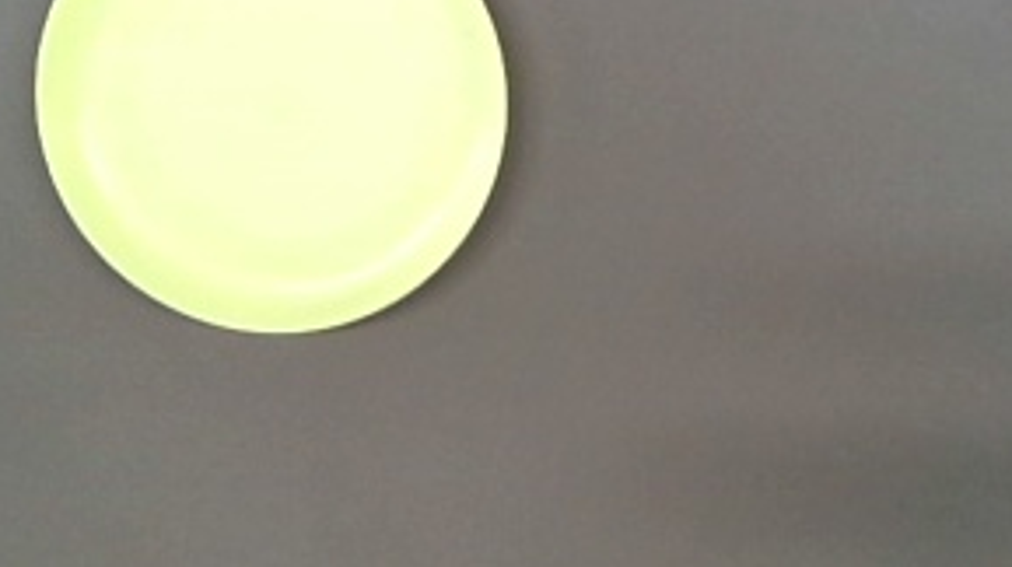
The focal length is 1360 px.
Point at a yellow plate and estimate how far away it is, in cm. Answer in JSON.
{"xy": [267, 50], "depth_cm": 54.0}
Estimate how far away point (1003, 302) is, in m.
0.557
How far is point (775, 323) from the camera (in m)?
0.560
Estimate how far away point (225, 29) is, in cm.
53.9
